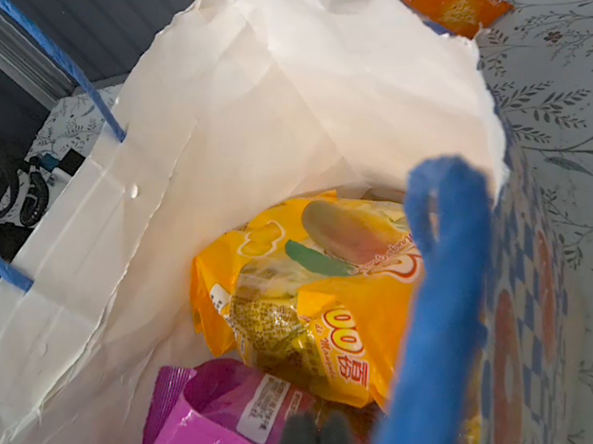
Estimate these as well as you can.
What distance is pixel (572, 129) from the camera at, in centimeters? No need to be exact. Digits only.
44
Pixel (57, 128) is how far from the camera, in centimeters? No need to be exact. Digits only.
88
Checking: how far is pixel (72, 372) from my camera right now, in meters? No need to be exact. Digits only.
0.27
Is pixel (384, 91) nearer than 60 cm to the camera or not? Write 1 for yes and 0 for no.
1
